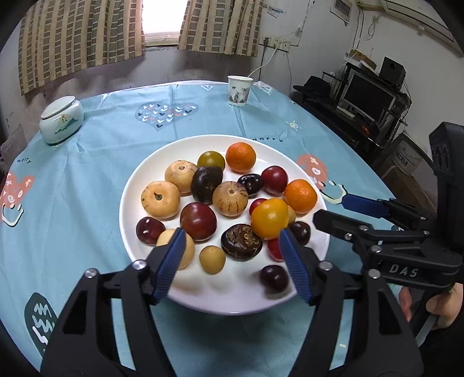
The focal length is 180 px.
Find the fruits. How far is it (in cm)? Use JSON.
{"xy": [230, 199], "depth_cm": 19.5}
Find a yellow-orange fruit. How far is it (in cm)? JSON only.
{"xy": [269, 217], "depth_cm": 16.2}
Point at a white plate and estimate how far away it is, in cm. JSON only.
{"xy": [136, 186], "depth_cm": 19.7}
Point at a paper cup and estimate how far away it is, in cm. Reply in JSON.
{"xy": [238, 90], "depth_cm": 44.1}
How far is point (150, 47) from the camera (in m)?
0.70
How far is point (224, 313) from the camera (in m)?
0.12
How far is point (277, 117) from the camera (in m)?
0.45
